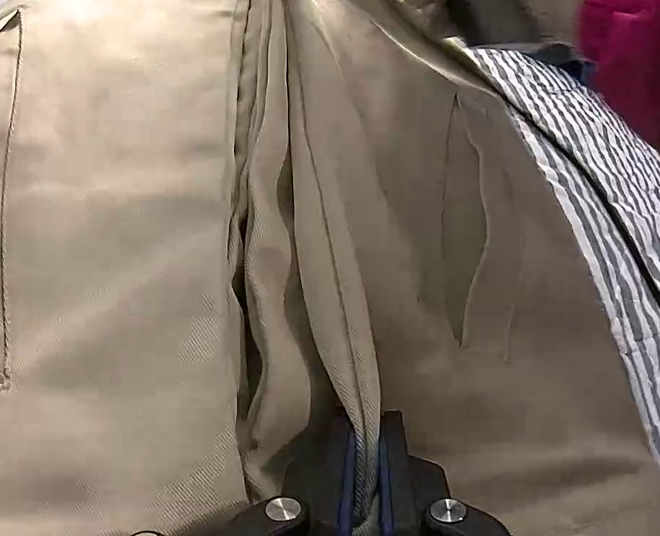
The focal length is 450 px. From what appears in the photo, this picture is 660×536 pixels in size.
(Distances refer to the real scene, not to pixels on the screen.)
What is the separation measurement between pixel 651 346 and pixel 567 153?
165 millimetres

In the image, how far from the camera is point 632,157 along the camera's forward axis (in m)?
0.404

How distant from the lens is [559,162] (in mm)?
287

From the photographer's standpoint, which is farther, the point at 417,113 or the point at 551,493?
the point at 417,113

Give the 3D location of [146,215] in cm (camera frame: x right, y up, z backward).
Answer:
(-5.5, 1.7, -12.4)

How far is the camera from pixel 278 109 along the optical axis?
0.164 meters

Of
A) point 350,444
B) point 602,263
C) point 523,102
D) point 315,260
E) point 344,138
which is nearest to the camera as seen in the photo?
point 350,444

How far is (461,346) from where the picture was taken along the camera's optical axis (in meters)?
0.143

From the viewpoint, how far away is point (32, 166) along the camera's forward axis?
0.118 m

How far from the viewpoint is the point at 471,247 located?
168 mm

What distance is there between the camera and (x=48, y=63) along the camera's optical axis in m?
0.142

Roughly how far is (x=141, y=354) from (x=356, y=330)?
0.187 feet

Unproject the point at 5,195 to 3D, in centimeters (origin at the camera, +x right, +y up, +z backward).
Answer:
(-10.0, 2.5, -10.9)

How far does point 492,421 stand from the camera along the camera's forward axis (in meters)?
0.130

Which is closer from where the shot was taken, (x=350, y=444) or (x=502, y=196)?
(x=350, y=444)

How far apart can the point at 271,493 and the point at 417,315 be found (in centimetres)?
7.5

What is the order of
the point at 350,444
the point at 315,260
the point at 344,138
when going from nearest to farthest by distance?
the point at 350,444
the point at 315,260
the point at 344,138

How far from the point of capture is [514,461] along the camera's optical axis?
0.401ft

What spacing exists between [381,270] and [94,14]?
0.623ft

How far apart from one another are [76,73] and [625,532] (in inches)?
10.74

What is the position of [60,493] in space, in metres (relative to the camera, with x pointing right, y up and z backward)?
(-0.061, -0.048, -0.076)

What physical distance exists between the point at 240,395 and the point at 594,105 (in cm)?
52.5

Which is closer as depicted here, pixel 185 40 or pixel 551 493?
pixel 551 493
